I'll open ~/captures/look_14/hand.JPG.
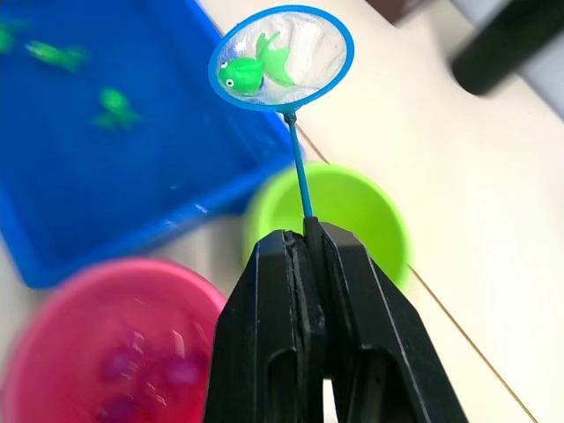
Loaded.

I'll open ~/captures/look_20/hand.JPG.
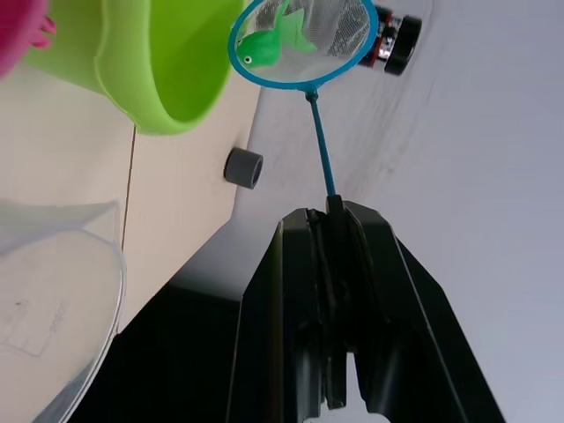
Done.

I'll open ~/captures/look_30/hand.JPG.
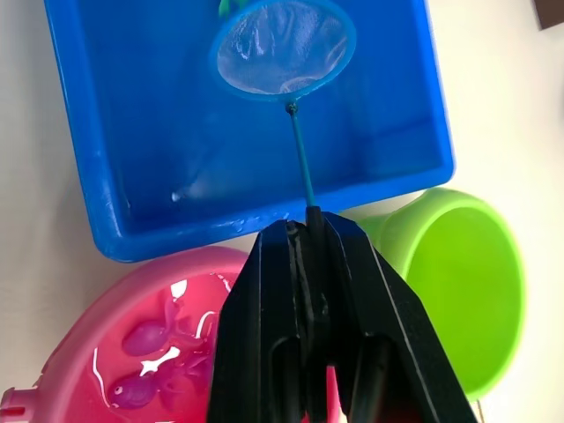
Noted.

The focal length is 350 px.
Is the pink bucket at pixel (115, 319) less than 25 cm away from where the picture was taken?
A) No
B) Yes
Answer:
B
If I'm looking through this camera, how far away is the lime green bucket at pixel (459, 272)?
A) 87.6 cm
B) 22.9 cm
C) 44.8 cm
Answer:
B
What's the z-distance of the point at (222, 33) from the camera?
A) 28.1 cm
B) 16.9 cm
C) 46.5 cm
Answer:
B
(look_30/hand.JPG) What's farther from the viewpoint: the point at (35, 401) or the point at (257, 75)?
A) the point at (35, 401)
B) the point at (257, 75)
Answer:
B
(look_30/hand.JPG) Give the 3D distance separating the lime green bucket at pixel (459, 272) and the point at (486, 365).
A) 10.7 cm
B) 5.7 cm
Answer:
B
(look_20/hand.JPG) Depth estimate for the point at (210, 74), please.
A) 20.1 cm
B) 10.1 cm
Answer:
A
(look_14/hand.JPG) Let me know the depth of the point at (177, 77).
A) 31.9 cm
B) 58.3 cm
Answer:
A
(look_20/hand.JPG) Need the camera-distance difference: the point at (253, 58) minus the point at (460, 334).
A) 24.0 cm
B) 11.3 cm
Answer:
B
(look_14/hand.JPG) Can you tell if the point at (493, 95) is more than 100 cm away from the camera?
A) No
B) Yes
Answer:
A
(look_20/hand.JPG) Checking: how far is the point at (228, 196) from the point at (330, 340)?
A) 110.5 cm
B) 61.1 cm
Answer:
B
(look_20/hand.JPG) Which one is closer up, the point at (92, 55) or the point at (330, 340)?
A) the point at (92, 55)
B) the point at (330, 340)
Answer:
B
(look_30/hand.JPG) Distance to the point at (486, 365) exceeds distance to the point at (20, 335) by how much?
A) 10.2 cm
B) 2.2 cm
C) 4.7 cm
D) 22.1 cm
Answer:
C
